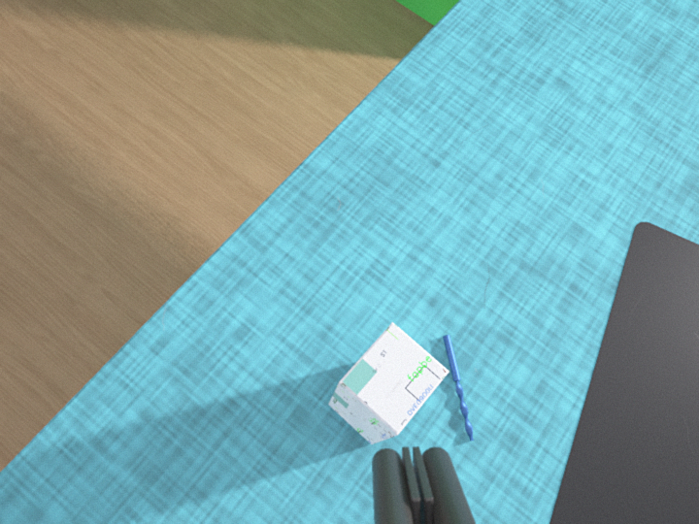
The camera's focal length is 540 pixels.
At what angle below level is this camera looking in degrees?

68°.

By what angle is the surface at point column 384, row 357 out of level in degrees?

0°.

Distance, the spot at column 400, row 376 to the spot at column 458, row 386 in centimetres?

8.9 cm.

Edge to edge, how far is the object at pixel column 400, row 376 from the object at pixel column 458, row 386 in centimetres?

2.4 cm.

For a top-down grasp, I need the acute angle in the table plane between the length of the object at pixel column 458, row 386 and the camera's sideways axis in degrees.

80°.

